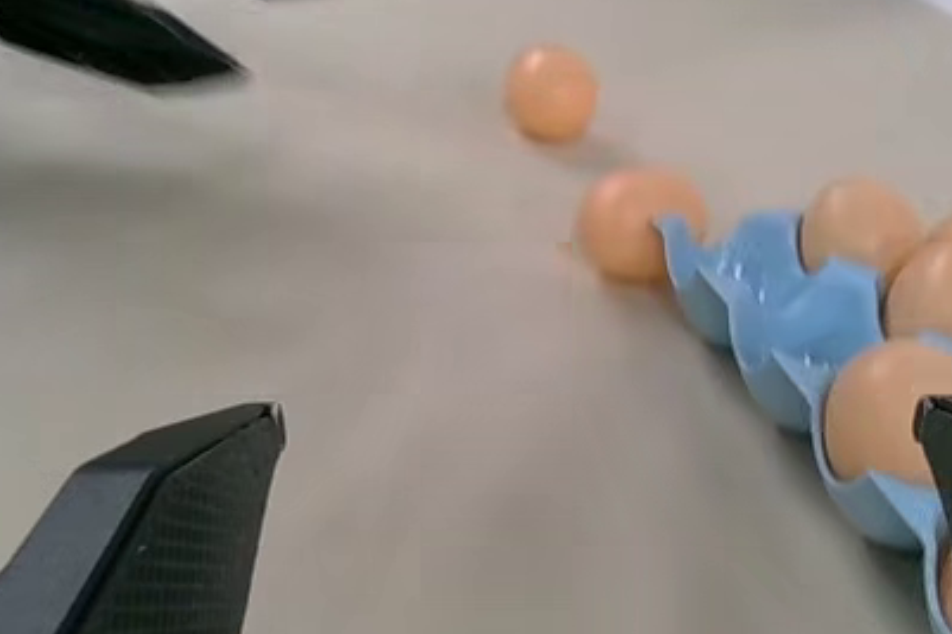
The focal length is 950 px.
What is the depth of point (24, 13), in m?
0.280
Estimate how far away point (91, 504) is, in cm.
7.2
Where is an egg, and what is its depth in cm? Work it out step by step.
Pixel: (881, 385)
Opposite edges: (852, 478), (936, 349)
Size in pixels = sqrt((936 - 852)**2 + (478 - 349)**2) = 154 px
True size ~ 3.8 cm
Depth = focal length * true size / size in pixels = 950 * 3.8 / 154 = 23.4 cm
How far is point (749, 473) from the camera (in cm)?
25.7
